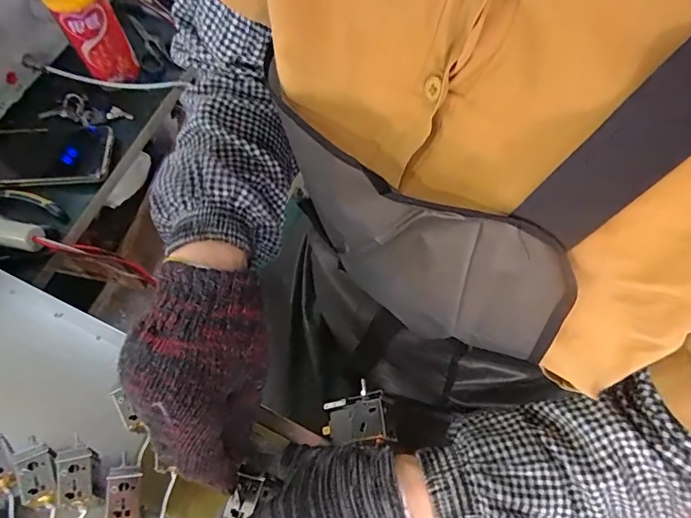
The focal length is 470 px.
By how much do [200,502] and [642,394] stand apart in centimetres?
33.2

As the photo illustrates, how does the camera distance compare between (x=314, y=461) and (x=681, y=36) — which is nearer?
(x=681, y=36)

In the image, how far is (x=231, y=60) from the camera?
13.36 inches

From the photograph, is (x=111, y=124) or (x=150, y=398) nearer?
(x=150, y=398)

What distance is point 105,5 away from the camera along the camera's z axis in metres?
0.573

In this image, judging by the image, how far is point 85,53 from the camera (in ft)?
1.937

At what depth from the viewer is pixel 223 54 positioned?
0.336 m

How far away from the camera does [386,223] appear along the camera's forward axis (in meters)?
0.251

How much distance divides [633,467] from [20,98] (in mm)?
768

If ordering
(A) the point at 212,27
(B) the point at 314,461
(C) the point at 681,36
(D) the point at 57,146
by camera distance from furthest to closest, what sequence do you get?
1. (D) the point at 57,146
2. (A) the point at 212,27
3. (B) the point at 314,461
4. (C) the point at 681,36

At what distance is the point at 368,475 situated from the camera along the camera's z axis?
287 mm

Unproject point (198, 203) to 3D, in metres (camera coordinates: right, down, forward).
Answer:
(-0.095, -0.035, 0.304)

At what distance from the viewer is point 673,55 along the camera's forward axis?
0.507 ft

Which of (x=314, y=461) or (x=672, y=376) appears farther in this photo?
(x=314, y=461)

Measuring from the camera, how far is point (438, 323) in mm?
277

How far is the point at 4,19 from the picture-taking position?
22.63 inches

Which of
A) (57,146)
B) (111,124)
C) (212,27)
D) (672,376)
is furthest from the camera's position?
(57,146)

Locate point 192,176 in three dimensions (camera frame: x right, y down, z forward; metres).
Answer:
(-0.101, -0.053, 0.311)

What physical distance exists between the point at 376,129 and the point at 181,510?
0.330 m

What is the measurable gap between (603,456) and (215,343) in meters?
0.231

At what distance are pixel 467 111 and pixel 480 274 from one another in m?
0.077

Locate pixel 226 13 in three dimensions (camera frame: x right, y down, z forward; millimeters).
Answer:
(-81, -164, 327)

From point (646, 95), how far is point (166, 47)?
66.7 centimetres
